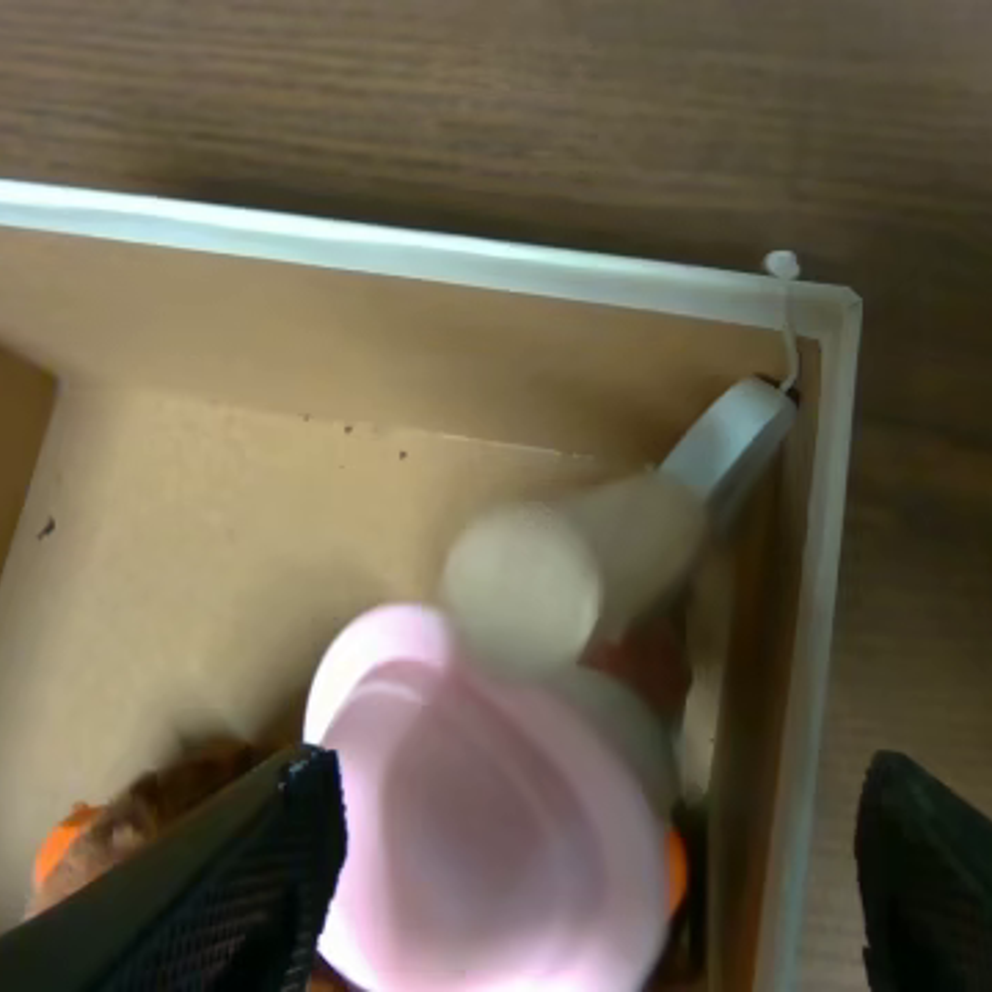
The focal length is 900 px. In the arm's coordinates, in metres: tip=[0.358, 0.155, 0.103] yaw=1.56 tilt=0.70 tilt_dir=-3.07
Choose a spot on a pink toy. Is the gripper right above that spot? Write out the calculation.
Pink toy: pixel (502, 894)
Where the gripper would land: (600, 805)
Error right in the picture: about -0.013 m
Error up in the picture: about -0.011 m
Picture right, in the arm's axes = (cos(yaw), sin(yaw)) = (cos(1.56), sin(1.56)) = (0.011, 1.000)
Picture up, in the arm's axes = (-sin(yaw), cos(yaw)) = (-1.000, 0.011)
Move = error right * picture right + error up * picture up = -0.013 * (0.011, 1.000) + (-0.011) * (-1.000, 0.011) = (0.011, -0.013) m
Target = tip + move = (0.358, 0.155) + (0.011, -0.013) = (0.369, 0.142) m
Length of the move = sqrt(0.011^2 + (-0.013)^2) = 0.017 m
Lined up (within 0.02 m)? 0.017 < 0.02, so yes
